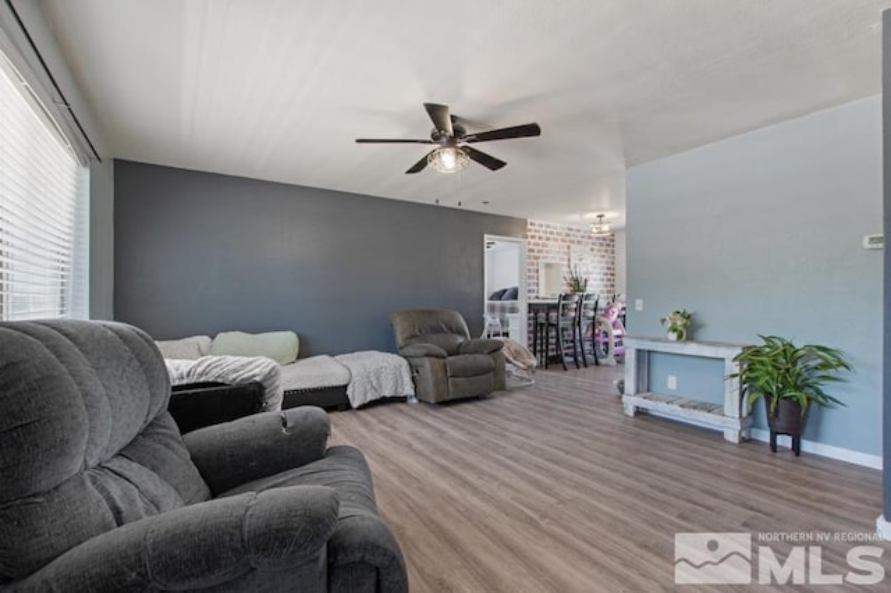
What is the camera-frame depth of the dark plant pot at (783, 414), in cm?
279.9
